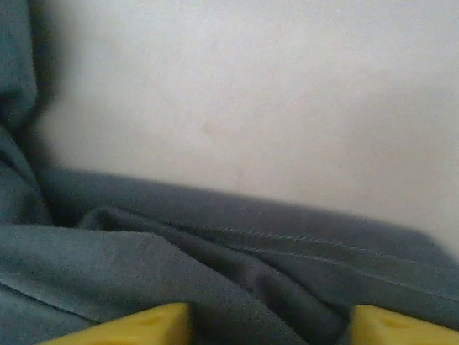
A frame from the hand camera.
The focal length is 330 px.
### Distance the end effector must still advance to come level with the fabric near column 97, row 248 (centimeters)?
Approximately 0.5 centimeters.

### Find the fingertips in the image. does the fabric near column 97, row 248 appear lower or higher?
In the image, the fabric near column 97, row 248 appears higher than the fingertips.

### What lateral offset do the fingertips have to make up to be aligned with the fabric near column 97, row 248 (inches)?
Looks like 1.9 inches left.

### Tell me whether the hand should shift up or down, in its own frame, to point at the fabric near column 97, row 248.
It's up.

